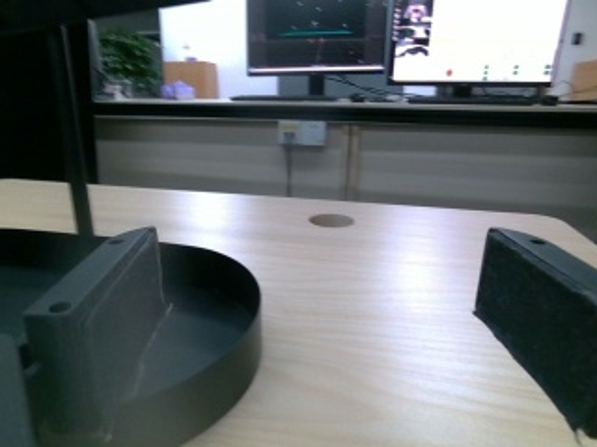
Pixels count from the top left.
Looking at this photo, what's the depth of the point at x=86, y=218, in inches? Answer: Estimated at 11 inches.
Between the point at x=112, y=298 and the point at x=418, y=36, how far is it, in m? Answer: My estimate is 1.69 meters.
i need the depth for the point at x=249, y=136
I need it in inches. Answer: Around 58 inches.
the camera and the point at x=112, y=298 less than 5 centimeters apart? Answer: no
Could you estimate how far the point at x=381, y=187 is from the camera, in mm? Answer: Roughly 1403 millimeters from the viewpoint.
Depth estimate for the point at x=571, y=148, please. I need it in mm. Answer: The point at x=571, y=148 sits about 1160 millimeters away.
